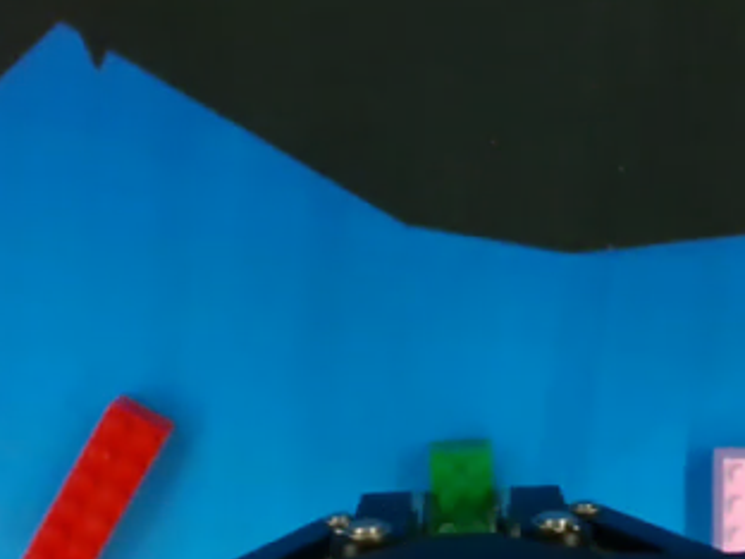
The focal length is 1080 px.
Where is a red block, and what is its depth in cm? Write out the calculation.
Position in the image: (132, 433)
Endpoints: (67, 477), (123, 509)
Size in the image = sqrt((123 - 67)^2 + (509 - 477)^2) = 64 px
Actual size: about 1.6 cm
Depth = focal length * actual size / size in the image = 1080 * 1.6 / 64 = 27.0 cm
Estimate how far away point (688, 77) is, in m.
0.27
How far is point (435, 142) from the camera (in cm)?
27.4
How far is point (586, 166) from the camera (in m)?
0.28
